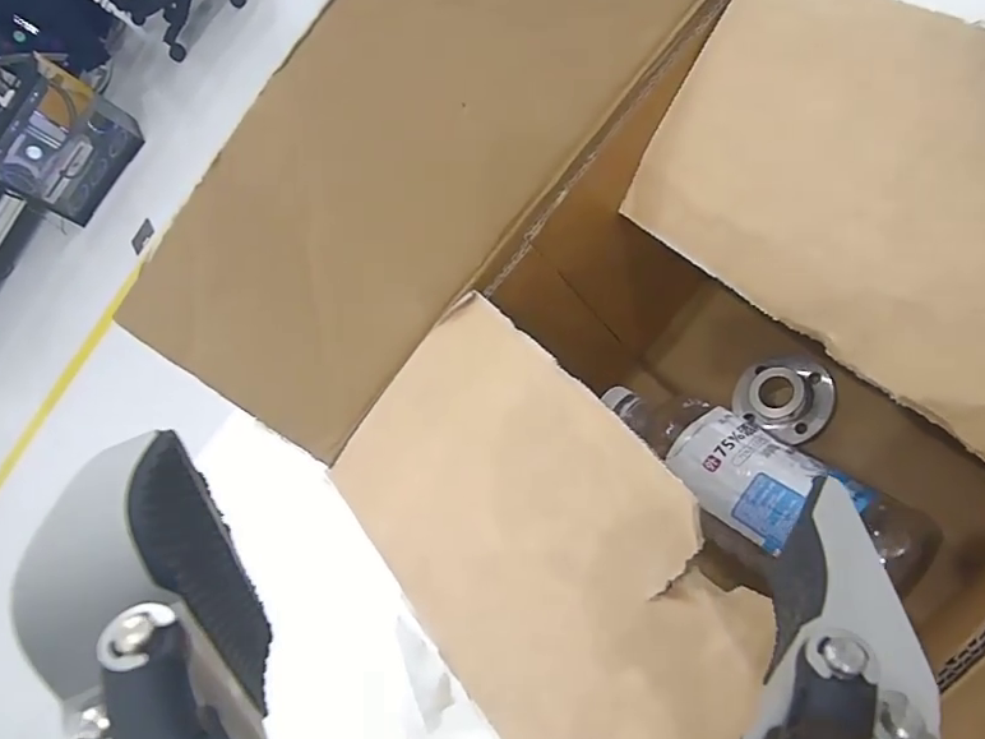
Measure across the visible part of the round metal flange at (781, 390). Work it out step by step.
Real size: about 5.6 cm
Opposite edges: (746, 368), (828, 420)
Size in pixels = sqrt((828 - 746)^2 + (420 - 368)^2) = 97 px
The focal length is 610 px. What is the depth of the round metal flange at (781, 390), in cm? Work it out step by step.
Distance from the camera = focal length * real size / size in pixels = 610 * 5.6 / 97 = 35.2 cm
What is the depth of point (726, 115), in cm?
26.6
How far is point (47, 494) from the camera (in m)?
2.030
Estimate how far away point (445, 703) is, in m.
0.427
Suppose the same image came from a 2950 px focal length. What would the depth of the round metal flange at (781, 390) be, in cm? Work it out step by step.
Distance from the camera = focal length * real size / size in pixels = 2950 * 5.6 / 97 = 170.3 cm
